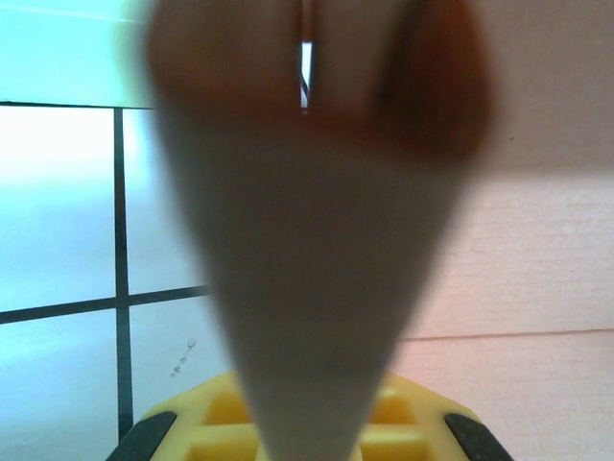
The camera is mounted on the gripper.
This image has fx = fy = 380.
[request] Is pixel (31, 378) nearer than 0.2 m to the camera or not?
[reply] yes
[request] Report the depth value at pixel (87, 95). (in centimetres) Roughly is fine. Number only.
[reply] 17
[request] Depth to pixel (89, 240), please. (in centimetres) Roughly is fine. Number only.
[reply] 13
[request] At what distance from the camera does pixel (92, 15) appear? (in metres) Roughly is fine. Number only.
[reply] 0.14
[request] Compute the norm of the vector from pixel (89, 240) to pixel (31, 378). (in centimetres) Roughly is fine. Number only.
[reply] 5
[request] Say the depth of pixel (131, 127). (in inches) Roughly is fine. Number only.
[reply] 7
